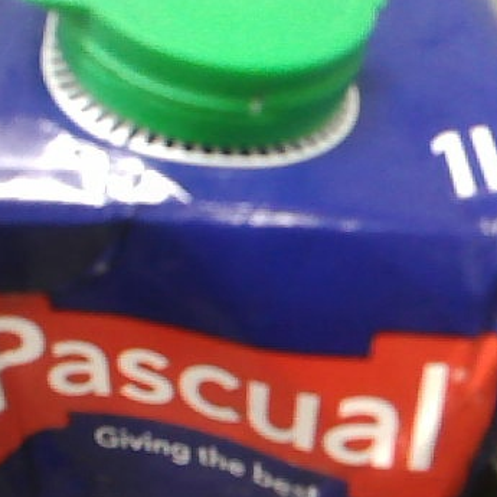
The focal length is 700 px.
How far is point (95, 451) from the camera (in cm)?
6.9
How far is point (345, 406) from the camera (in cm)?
6.1
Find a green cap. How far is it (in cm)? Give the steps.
Location: (219, 36)
Endpoints: (59, 37), (368, 37)
Size in the image = 368 - 59 = 309 px
Actual size ~ 2.4 cm
Depth = focal length * actual size / size in the image = 700 * 2.4 / 309 = 5.4 cm
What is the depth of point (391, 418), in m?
0.061
